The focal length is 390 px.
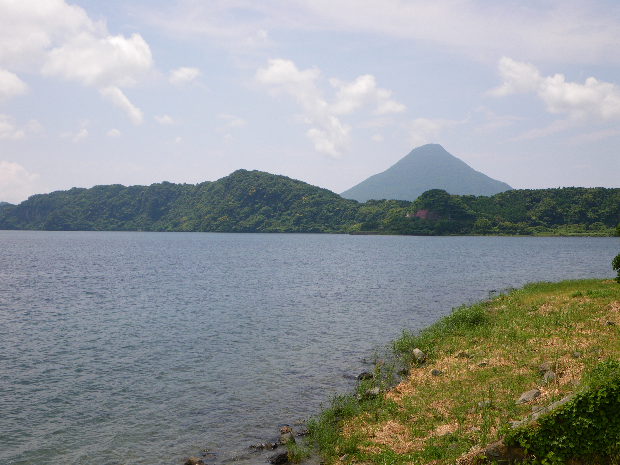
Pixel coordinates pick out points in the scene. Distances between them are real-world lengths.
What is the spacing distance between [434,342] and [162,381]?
45.7 ft

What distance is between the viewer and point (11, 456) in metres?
12.0

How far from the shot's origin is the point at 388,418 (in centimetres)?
1266

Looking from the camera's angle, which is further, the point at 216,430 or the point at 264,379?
the point at 264,379

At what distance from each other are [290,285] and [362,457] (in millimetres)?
37998

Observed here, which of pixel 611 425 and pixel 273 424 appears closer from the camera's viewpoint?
pixel 611 425

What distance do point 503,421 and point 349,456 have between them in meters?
4.12

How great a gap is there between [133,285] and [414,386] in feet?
135

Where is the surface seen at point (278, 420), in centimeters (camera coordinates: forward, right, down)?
(1430, -114, 688)

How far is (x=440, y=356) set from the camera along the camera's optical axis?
1864 centimetres

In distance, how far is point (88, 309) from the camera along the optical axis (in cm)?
3350

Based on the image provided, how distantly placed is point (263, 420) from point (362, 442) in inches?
179

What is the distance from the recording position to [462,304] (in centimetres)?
3244

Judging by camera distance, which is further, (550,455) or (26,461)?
(26,461)

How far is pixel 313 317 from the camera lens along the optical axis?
99.7 ft

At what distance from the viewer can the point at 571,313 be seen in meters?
20.5

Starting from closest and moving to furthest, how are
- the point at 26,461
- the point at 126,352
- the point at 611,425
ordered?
the point at 611,425 < the point at 26,461 < the point at 126,352

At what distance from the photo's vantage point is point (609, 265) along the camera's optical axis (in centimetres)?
6550

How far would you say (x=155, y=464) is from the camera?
11.6 m

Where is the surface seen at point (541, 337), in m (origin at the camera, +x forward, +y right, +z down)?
(17.53, 10.37, 4.71)

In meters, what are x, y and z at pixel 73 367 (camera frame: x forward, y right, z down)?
(19.69, -11.90, 6.76)

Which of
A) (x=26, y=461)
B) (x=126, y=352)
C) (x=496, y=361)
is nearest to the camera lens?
(x=26, y=461)

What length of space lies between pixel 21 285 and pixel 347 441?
4894 centimetres
